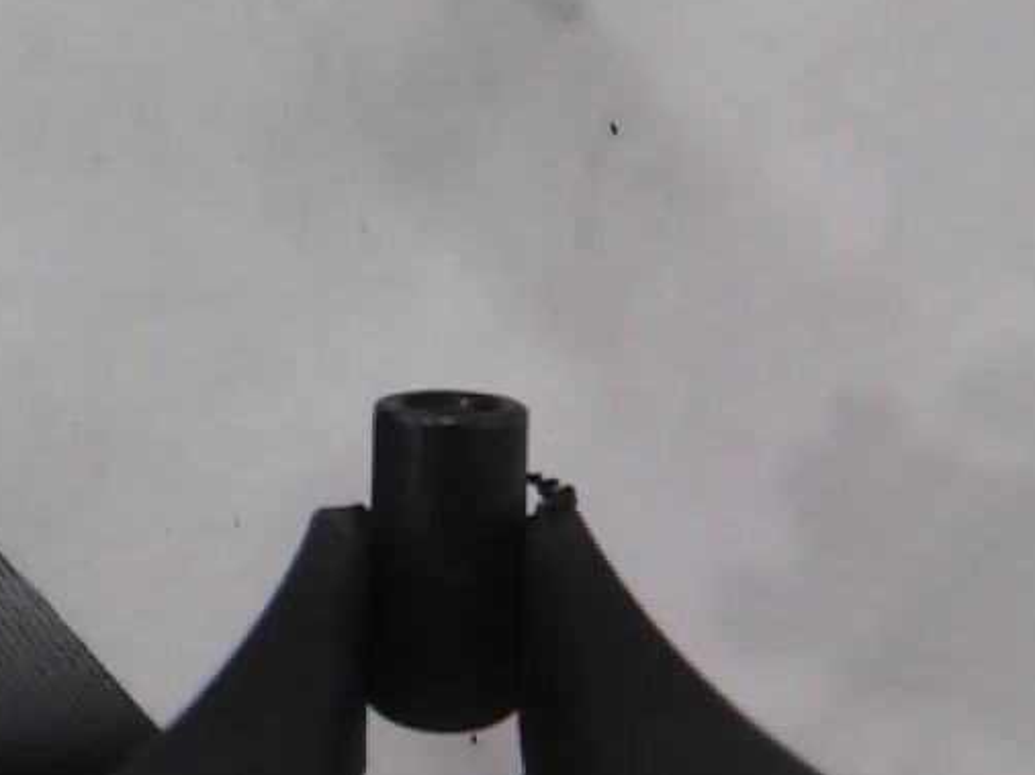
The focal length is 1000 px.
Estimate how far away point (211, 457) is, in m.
0.346
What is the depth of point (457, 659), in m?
0.104
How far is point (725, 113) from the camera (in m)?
0.358
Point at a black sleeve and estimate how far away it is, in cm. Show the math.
Location: (448, 502)
Endpoints: (443, 731), (451, 392)
Size in the image = √((451 − 443)² + (731 − 392)²) = 339 px
Actual size ≈ 3.5 cm
Distance = focal length × actual size / size in the image = 1000 × 3.5 / 339 = 10.3 cm
